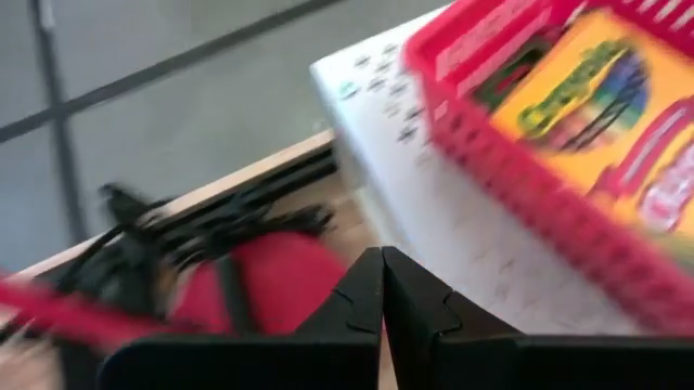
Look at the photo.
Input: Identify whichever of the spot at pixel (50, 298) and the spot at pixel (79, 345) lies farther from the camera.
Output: the spot at pixel (79, 345)
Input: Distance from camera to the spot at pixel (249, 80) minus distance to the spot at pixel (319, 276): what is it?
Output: 114.5 centimeters
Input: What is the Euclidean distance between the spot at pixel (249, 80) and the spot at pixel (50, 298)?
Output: 139.4 centimeters
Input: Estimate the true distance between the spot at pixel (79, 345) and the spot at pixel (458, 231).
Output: 30.3 centimeters
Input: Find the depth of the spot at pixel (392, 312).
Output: 8.7 centimeters
